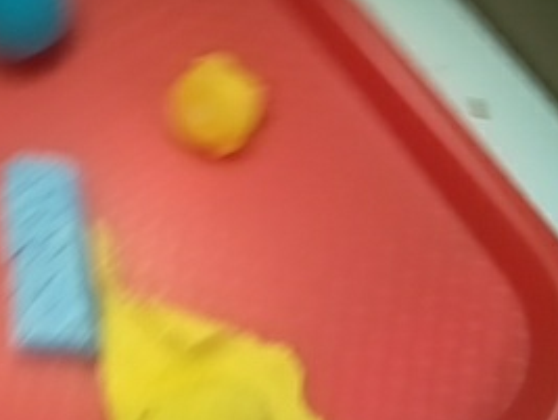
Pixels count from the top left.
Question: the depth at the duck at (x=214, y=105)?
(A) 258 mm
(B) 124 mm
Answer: (A)

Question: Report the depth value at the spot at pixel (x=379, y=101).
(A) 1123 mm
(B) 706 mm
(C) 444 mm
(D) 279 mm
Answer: (D)

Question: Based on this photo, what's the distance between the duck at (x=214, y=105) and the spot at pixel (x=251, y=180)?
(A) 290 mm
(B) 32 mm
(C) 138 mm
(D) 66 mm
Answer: (B)

